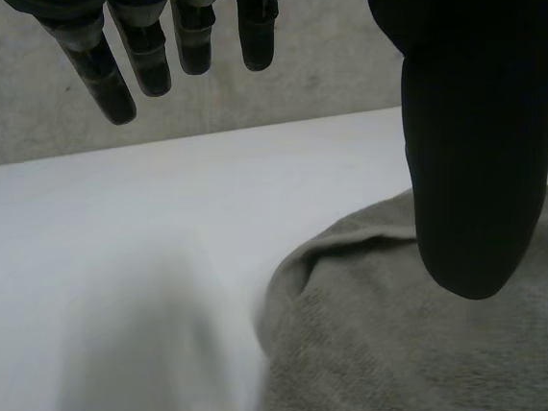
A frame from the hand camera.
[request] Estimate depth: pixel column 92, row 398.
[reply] 22.5 centimeters
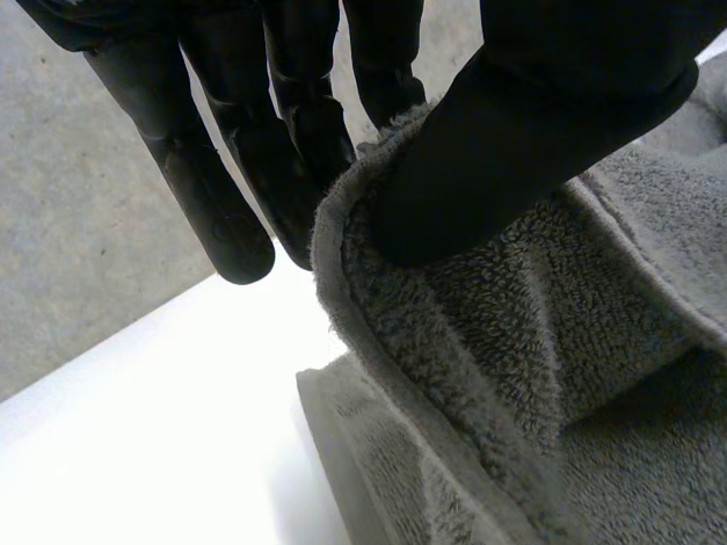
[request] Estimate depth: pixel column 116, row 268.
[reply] 59.4 centimeters
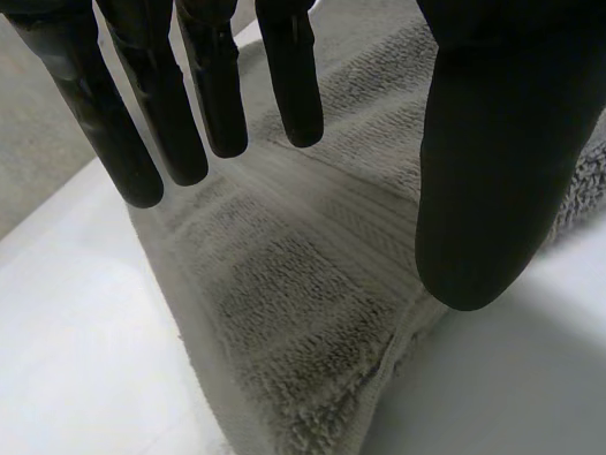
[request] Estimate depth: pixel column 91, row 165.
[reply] 60.3 centimeters
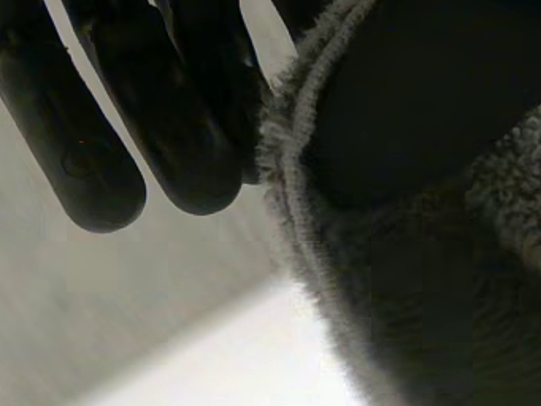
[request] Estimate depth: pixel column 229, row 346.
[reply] 53.6 centimeters
